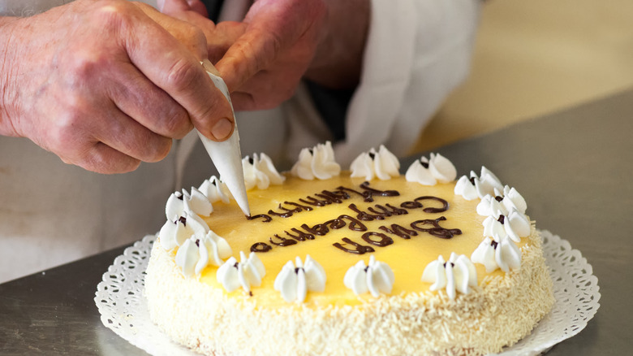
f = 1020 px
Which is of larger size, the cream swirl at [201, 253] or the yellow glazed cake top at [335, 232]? The yellow glazed cake top
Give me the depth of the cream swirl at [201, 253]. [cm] Approx. 65.6 cm
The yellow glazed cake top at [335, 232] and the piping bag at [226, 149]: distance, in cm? Approx. 9.4 cm
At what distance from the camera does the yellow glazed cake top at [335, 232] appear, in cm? Approx. 70.2 cm
